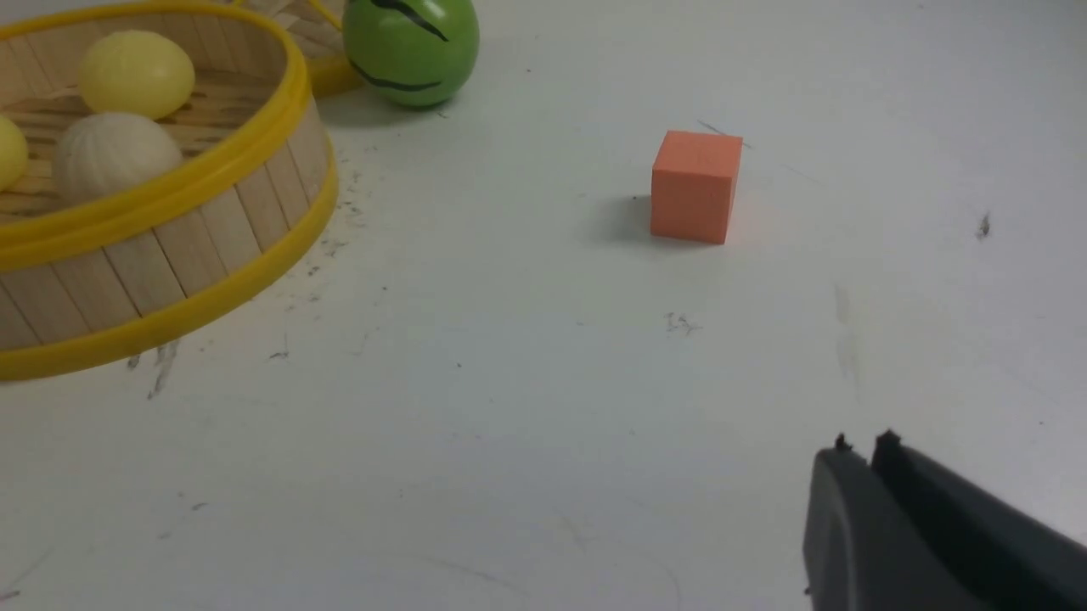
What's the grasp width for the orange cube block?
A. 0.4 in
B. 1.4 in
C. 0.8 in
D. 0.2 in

B

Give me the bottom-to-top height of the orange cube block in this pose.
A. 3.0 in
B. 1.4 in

B

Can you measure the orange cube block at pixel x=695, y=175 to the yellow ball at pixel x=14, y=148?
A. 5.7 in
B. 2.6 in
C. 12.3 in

C

